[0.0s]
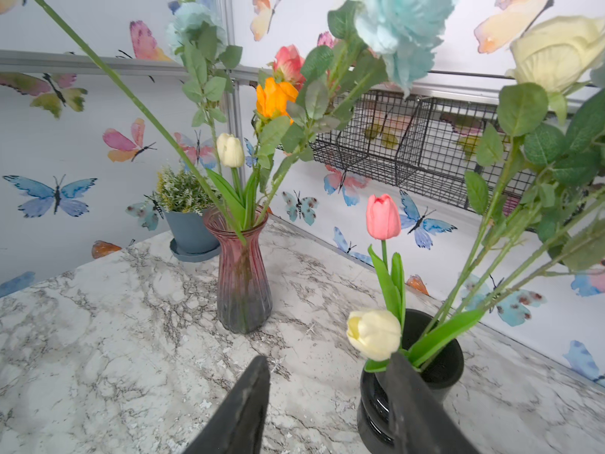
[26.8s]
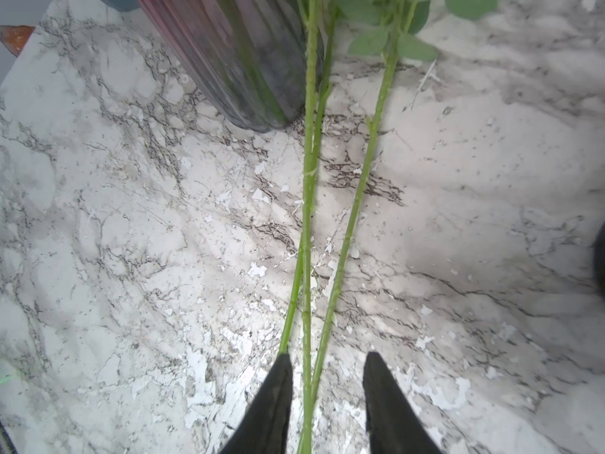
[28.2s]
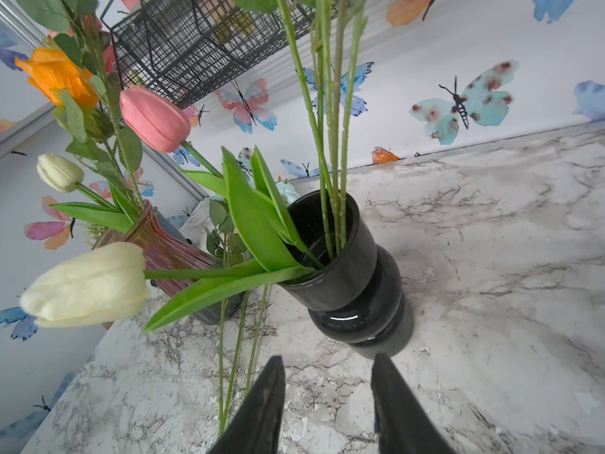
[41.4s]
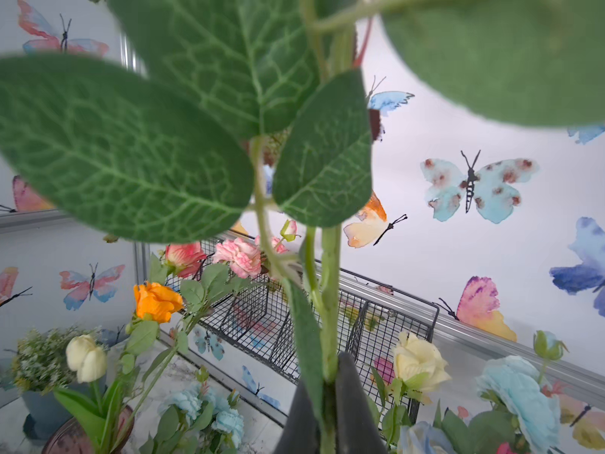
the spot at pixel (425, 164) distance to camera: 0.40m.
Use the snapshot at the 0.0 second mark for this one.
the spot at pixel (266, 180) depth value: 0.41m.
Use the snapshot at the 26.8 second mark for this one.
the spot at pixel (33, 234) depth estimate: 0.31m.
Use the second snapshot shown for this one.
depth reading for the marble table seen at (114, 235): 0.27m.
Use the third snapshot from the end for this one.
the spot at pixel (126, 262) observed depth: 0.26m.
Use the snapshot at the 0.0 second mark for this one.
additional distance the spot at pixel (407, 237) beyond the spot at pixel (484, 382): 0.17m.
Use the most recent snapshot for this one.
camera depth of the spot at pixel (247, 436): 0.60m.
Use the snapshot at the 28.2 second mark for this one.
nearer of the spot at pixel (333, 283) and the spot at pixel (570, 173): The spot at pixel (333, 283).
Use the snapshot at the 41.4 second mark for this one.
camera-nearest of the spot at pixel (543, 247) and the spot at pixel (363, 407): The spot at pixel (363, 407).
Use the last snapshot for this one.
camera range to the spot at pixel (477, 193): 0.37m.
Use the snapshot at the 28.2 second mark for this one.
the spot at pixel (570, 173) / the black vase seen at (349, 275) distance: 0.34m.
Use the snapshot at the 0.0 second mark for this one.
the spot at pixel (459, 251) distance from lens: 0.52m.
